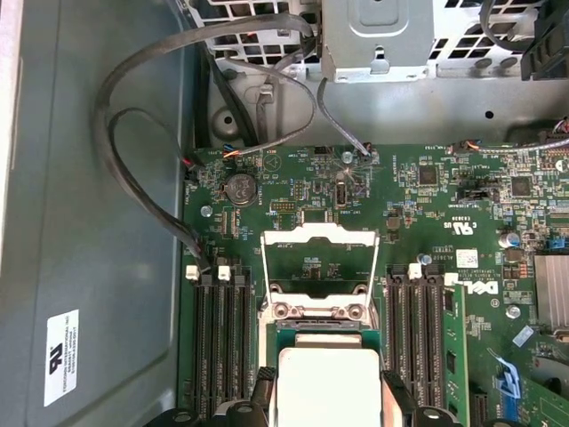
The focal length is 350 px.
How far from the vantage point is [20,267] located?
0.108 meters

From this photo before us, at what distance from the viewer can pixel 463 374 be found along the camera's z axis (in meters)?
0.189

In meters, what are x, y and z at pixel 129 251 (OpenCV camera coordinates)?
(-0.077, 0.016, 0.175)

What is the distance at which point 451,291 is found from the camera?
206 mm

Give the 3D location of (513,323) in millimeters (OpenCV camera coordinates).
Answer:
(145, 66, 221)

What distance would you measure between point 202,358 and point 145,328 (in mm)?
52

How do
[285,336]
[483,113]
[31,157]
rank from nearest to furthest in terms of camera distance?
1. [31,157]
2. [285,336]
3. [483,113]

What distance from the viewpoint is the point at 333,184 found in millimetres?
234

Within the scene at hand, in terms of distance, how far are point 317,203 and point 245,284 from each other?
7.1cm

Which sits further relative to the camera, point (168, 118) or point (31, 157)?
point (168, 118)

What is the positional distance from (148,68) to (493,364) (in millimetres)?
271

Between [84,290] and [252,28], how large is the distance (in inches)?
5.32

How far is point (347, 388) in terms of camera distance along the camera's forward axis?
0.440ft

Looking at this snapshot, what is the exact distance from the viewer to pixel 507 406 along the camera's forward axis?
21.5 centimetres

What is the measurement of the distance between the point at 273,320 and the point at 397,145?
0.462 feet

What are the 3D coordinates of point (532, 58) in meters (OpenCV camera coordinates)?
(0.134, -0.087, 0.188)

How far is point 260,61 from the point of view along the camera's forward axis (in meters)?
0.249

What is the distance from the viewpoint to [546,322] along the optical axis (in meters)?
0.217

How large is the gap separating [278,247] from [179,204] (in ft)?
0.238

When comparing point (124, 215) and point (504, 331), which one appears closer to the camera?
point (124, 215)

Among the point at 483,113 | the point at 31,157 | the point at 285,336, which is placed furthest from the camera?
the point at 483,113

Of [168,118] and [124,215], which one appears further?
[168,118]

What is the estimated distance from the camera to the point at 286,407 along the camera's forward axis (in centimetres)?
13.3
